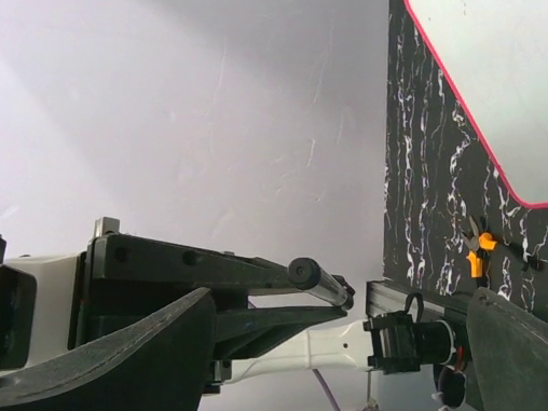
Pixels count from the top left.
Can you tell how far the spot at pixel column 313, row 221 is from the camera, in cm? Around 95.4 cm
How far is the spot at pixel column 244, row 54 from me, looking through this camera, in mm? Around 928 mm
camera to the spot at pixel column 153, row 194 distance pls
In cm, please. Around 90.1 cm
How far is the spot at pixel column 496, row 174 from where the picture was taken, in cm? Around 58.1 cm
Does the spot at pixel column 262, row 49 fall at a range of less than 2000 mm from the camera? Yes
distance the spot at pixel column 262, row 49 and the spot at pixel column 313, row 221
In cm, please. Around 35.0 cm
